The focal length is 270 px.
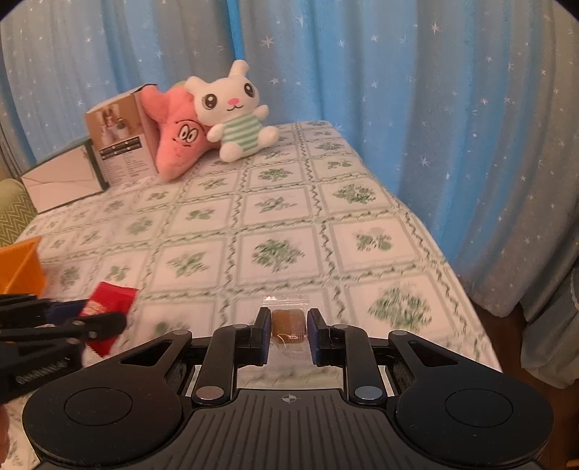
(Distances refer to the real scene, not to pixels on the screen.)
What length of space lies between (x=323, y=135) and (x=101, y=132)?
465 millimetres

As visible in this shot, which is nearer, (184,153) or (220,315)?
(220,315)

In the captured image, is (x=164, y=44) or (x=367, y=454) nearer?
(x=367, y=454)

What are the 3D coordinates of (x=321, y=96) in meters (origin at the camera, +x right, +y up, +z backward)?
(0.084, 0.384, -0.597)

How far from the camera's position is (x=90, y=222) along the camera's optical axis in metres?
0.394

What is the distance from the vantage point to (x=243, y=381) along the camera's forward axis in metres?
0.182

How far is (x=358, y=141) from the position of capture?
0.681m

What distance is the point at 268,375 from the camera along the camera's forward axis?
184 mm

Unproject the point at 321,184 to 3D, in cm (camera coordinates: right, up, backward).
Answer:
(4.5, 9.0, -36.4)

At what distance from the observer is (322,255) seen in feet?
0.882

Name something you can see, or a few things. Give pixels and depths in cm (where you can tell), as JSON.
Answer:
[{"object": "pink carrot plush", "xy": [177, 137], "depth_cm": 44.8}, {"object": "clear wrapper", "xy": [288, 321]}, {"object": "white box", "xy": [61, 184], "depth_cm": 45.0}, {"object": "printed cardboard box", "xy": [119, 144], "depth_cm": 44.1}, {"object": "white rabbit plush", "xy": [232, 111], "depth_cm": 41.4}, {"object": "orange container", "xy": [20, 265]}]

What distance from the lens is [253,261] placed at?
27.4 centimetres

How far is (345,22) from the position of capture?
1.527 feet

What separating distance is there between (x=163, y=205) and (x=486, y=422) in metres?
0.433

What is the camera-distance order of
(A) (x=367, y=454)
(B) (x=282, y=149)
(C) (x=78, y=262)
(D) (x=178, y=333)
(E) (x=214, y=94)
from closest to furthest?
(A) (x=367, y=454)
(D) (x=178, y=333)
(C) (x=78, y=262)
(E) (x=214, y=94)
(B) (x=282, y=149)

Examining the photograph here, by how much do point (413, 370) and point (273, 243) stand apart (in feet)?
0.773

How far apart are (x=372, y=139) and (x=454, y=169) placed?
25.0cm

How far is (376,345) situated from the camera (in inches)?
3.40
